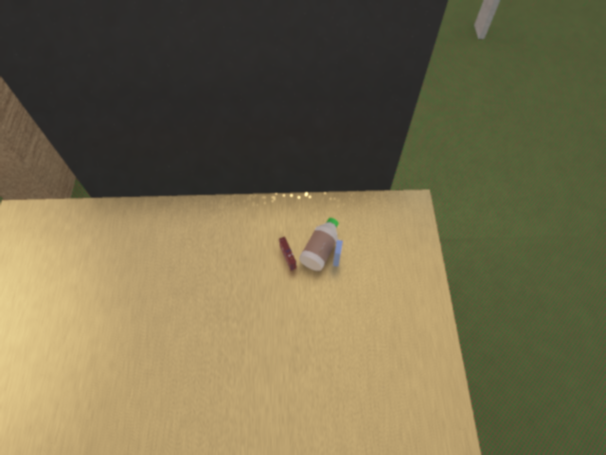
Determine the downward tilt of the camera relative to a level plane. 61 deg
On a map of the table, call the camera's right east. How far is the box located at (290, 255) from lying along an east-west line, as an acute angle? 67 deg
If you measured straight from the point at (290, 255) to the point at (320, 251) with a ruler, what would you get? 74 millimetres
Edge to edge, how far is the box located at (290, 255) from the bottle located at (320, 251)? 11 millimetres
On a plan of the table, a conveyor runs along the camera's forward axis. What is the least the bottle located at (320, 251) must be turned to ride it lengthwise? 27 deg
